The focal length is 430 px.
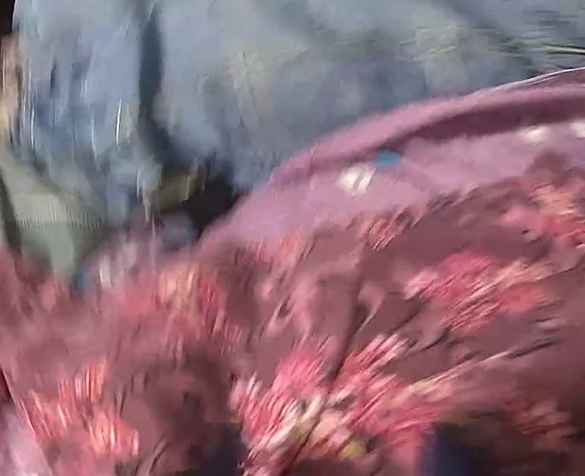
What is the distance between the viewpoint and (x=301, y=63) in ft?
0.934

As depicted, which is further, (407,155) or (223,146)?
(223,146)

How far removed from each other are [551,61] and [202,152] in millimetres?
264

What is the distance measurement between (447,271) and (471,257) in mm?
15

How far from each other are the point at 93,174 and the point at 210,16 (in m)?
0.175

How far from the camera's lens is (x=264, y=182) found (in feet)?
1.061

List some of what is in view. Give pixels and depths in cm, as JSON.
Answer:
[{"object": "shirt", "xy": [322, 9], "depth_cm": 26.7}]

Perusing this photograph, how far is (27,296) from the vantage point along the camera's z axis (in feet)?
0.738

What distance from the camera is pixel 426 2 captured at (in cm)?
24.0

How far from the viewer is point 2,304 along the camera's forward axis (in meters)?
0.211

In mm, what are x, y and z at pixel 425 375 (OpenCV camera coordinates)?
(49, 50, 146)

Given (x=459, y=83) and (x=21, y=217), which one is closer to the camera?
(x=459, y=83)

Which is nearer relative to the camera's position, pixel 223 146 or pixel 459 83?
pixel 459 83

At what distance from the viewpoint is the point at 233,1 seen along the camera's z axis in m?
0.289

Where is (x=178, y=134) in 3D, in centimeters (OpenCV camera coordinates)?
(-9.3, -8.7, 33.6)

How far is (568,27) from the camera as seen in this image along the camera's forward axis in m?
0.208

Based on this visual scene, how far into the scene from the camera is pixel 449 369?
0.144 m

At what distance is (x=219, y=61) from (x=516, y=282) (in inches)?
10.23
